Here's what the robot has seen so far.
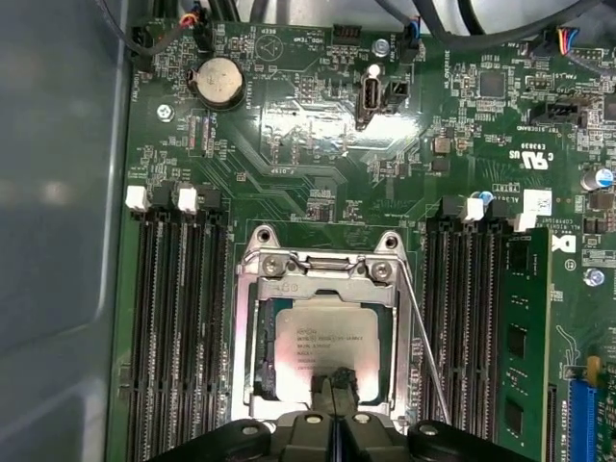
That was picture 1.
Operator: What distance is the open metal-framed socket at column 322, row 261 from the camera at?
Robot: Approx. 16.2cm
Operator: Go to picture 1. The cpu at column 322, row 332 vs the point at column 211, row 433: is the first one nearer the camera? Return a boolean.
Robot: False
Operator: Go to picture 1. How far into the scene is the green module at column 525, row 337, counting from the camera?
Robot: Approx. 14.7cm
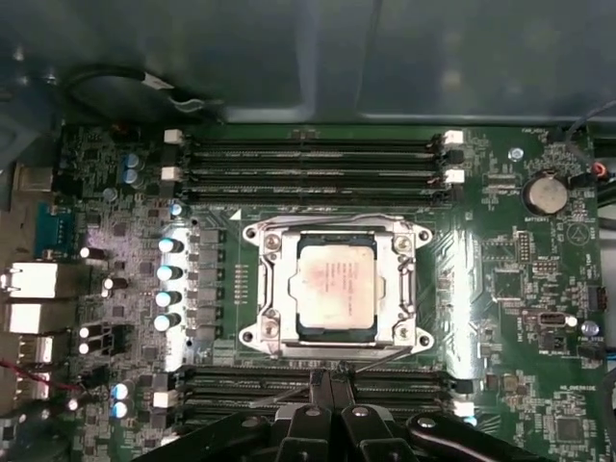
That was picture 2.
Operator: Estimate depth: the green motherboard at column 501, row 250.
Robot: Approx. 20.8cm
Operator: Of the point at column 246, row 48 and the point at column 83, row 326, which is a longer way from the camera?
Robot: The point at column 83, row 326
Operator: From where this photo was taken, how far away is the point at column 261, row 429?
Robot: Approx. 10.3cm
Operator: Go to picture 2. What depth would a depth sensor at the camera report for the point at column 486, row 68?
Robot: Approx. 16.1cm
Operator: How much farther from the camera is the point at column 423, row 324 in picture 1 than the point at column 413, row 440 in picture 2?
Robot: 6.3cm
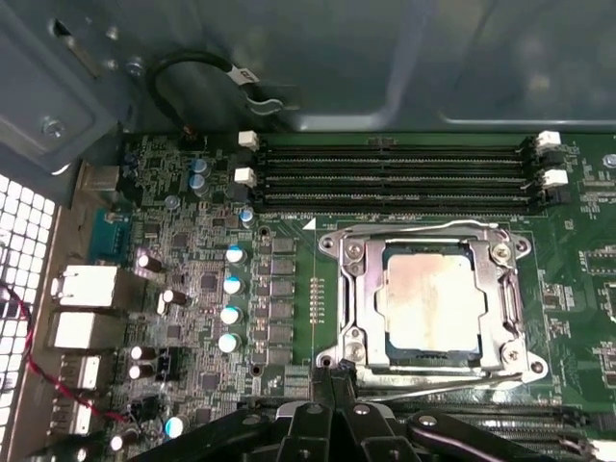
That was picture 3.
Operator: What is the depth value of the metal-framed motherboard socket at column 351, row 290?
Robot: Approx. 17.9cm
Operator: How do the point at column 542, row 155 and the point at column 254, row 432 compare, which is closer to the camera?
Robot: The point at column 254, row 432
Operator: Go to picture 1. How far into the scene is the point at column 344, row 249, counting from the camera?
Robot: Approx. 16.8cm
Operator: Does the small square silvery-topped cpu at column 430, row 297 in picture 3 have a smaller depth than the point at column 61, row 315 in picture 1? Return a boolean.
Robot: False
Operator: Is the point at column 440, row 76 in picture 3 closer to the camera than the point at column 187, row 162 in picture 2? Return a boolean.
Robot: True
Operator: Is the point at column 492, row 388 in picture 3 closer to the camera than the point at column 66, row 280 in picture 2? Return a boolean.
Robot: True
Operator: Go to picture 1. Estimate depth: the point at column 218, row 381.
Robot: Approx. 16.3cm
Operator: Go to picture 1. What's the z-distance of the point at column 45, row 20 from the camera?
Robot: Approx. 11.6cm
